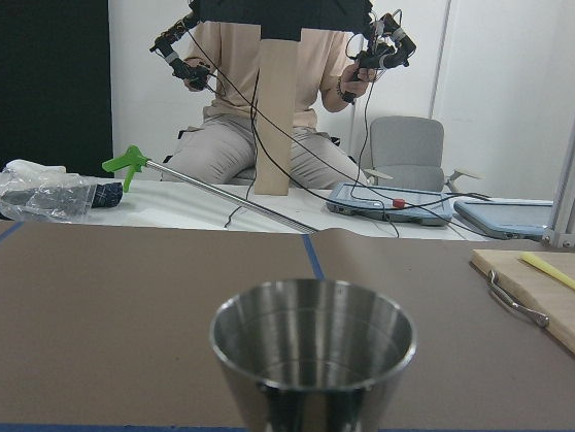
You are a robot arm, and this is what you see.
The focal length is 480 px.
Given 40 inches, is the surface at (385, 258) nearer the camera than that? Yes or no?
Yes
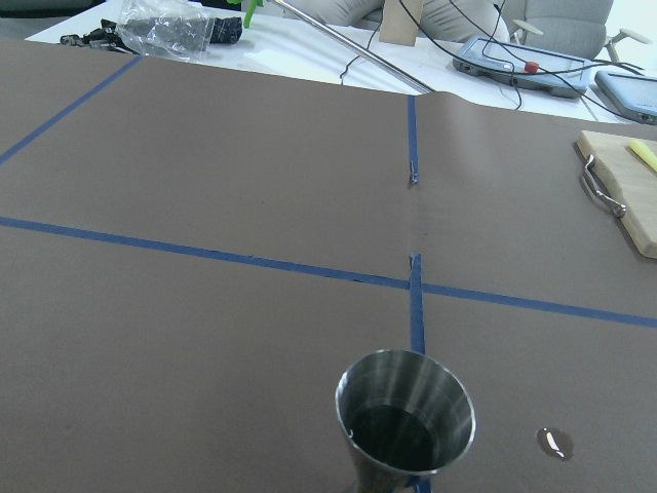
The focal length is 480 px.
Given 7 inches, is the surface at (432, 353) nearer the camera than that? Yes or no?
No
